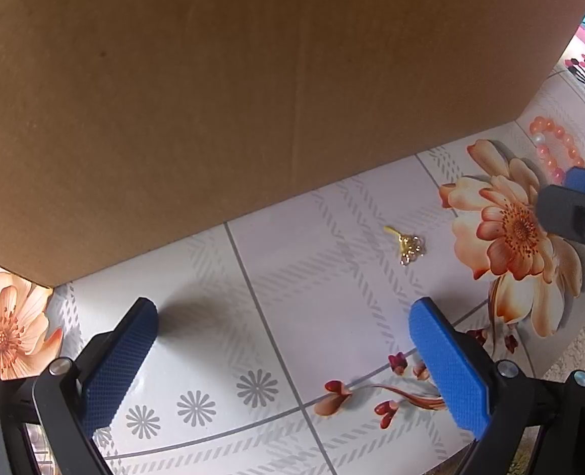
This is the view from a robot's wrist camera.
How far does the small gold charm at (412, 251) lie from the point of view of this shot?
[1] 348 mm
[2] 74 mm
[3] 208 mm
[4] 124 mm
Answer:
[4] 124 mm
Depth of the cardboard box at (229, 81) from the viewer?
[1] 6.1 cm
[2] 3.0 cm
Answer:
[1] 6.1 cm
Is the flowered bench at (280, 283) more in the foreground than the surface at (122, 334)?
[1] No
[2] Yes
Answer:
[1] No
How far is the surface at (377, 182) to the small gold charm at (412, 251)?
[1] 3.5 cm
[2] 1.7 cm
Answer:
[1] 3.5 cm
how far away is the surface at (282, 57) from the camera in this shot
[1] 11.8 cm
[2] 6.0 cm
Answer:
[2] 6.0 cm
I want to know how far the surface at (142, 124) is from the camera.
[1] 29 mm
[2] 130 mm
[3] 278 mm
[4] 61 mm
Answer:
[4] 61 mm
